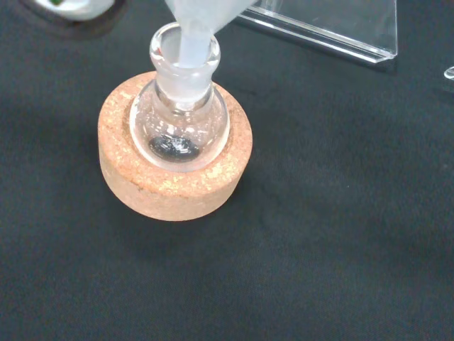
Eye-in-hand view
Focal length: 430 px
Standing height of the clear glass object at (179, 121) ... 9 cm.
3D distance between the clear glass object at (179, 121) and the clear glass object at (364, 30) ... 21 cm.
